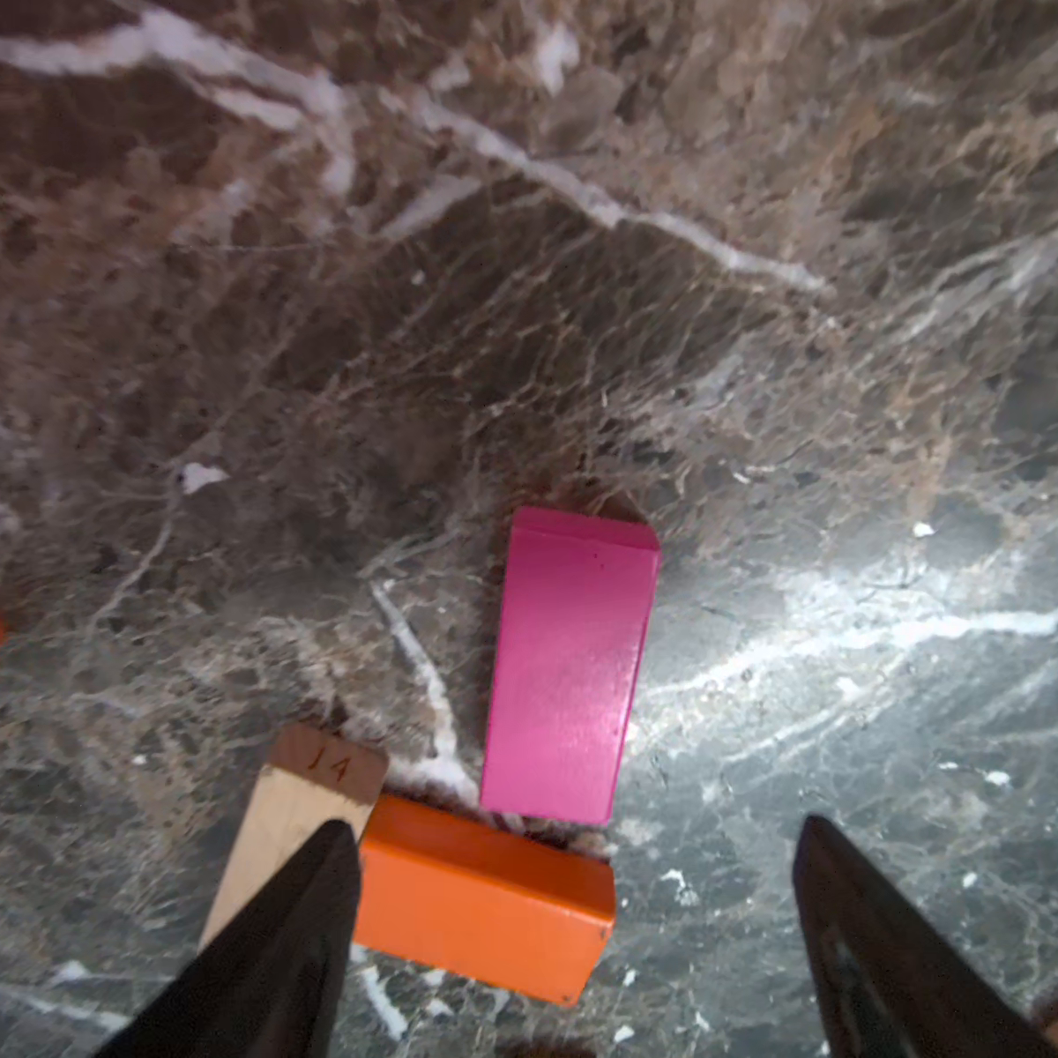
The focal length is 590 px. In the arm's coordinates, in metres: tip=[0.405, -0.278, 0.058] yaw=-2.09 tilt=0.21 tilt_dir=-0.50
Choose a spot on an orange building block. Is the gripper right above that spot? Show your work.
Orange building block: at (481, 905)
Where the gripper would land: (571, 738)
Gap right in the image ≈ -0.021 m
Gap up in the image ≈ -0.042 m
Image right, in the arm's axes = (cos(yaw), sin(yaw)) = (cos(-2.09), sin(-2.09)) = (-0.496, -0.868)
Image up, in the arm's axes = (-sin(yaw), cos(yaw)) = (0.868, -0.496)
Move = gap right × image right + gap up × image up = -0.021 × (-0.496, -0.868) + (-0.042) × (0.868, -0.496) = (-0.026, 0.039) m
Goal = tip + move = (0.405, -0.278) + (-0.026, 0.039) = (0.379, -0.239) m
Length of the move = √((-0.026)² + 0.039²) = 0.047 m
Lined up (within 0.02 m)? 0.047 ≥ 0.02, so no
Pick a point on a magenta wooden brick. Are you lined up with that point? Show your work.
Magenta wooden brick: at (581, 563)
Where the gripper would land: (571, 738)
Gap right in the image ≈ 0.002 m
Gap up in the image ≈ 0.037 m
Image right, in the arm's axes = (cos(yaw), sin(yaw)) = (cos(-2.09), sin(-2.09)) = (-0.496, -0.868)
Image up, in the arm's axes = (-sin(yaw), cos(yaw)) = (0.868, -0.496)
Move = gap right × image right + gap up × image up = 0.002 × (-0.496, -0.868) + 0.037 × (0.868, -0.496) = (0.031, -0.020) m
Goal = tip + move = (0.405, -0.278) + (0.031, -0.020) = (0.436, -0.298) m
Length of the move = √(0.031² + (-0.020)²) = 0.037 m
Lined up (within 0.02 m)? 0.037 ≥ 0.02, so no
